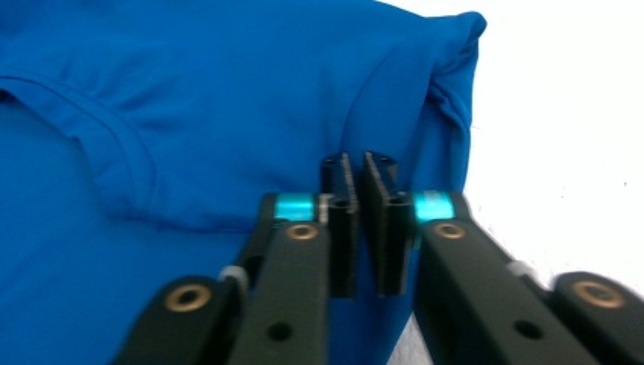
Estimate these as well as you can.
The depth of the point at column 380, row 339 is 3.4 inches.
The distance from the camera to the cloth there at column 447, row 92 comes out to 4.6 inches.
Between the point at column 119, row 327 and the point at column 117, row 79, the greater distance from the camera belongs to the point at column 117, row 79.
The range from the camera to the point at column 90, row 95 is 6.6 inches.
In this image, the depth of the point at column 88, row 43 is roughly 7.3 inches.
